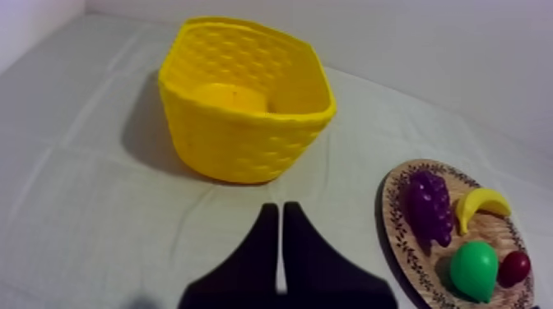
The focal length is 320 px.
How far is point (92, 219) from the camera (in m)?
0.273
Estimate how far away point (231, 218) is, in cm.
32.8
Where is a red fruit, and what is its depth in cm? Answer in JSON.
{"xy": [515, 266], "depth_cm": 34.7}
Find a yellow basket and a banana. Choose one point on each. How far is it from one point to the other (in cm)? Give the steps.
Yellow basket: at (248, 99), depth: about 50.2 cm
Banana: at (482, 199), depth: about 44.6 cm
Difference in the image plane: about 42.0 cm
Depth difference = 50.2 - 44.6 = 5.6 cm
Straight-line distance = sqrt(difference in the image plane^2 + depth difference^2) = sqrt(42.0^2 + 5.6^2) = 42.4 cm
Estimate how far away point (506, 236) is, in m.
0.439
